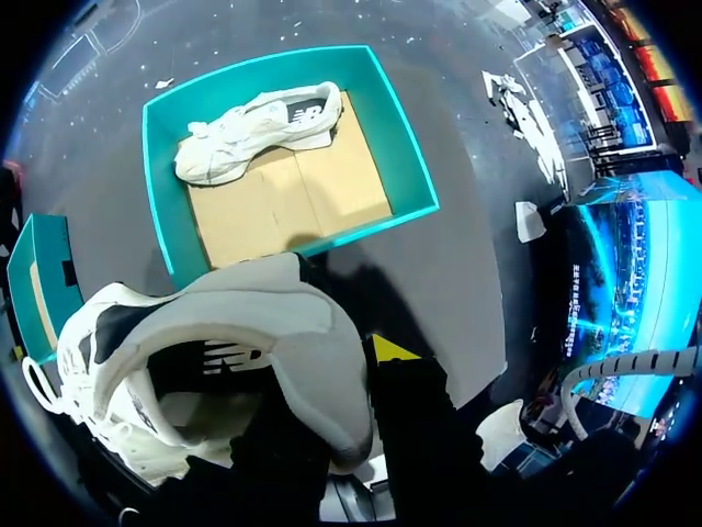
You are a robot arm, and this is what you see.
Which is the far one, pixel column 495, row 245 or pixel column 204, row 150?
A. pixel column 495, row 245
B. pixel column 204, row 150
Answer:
A
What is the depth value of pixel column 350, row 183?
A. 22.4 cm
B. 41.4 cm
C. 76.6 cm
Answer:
B
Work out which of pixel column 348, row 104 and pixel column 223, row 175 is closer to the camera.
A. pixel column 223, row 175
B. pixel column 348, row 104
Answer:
A
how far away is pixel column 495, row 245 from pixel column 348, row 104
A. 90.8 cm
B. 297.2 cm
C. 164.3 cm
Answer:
C
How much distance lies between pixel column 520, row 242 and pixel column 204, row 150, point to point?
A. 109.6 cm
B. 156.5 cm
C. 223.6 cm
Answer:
C
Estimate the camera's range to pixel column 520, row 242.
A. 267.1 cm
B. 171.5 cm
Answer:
B
